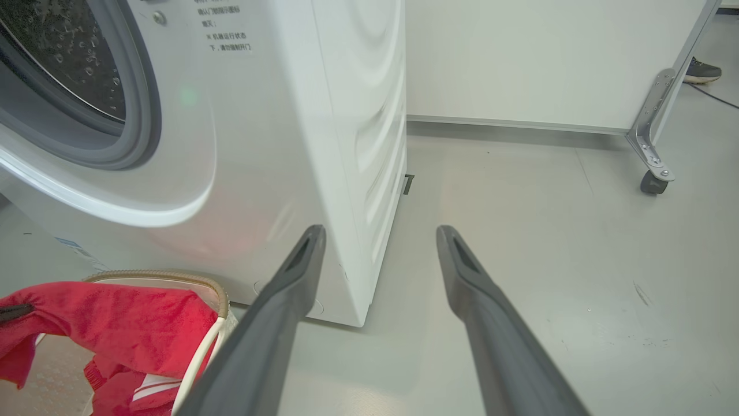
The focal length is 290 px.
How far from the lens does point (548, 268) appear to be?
529 millimetres

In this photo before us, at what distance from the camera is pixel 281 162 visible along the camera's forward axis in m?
0.237

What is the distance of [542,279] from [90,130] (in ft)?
2.446

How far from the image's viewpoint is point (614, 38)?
22.76 inches

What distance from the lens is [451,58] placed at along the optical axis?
694 mm

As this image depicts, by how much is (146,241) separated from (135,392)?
0.679 ft

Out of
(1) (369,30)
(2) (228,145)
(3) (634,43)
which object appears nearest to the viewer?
(2) (228,145)

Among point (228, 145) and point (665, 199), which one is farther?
point (665, 199)

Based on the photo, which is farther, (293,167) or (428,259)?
(428,259)

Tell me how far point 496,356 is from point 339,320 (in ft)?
1.364

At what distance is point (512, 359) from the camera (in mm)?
62

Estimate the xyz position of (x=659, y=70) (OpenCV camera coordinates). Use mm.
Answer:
(663, -352, 592)

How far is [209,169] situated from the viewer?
273 millimetres

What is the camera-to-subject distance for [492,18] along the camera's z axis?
24.23 inches

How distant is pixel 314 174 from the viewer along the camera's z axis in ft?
0.783

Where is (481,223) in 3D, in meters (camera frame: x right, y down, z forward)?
(0.258, -0.008, 0.626)

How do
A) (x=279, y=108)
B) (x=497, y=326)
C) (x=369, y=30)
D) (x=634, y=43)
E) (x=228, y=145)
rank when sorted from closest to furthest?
1. (x=497, y=326)
2. (x=279, y=108)
3. (x=228, y=145)
4. (x=369, y=30)
5. (x=634, y=43)

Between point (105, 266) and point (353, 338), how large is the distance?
0.504 m

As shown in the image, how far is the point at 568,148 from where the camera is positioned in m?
0.778

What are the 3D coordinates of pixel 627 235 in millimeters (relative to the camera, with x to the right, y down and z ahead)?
(544, 18, 561)

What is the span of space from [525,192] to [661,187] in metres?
0.294

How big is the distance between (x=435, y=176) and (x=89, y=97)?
0.683m

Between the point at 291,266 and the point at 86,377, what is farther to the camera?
the point at 86,377
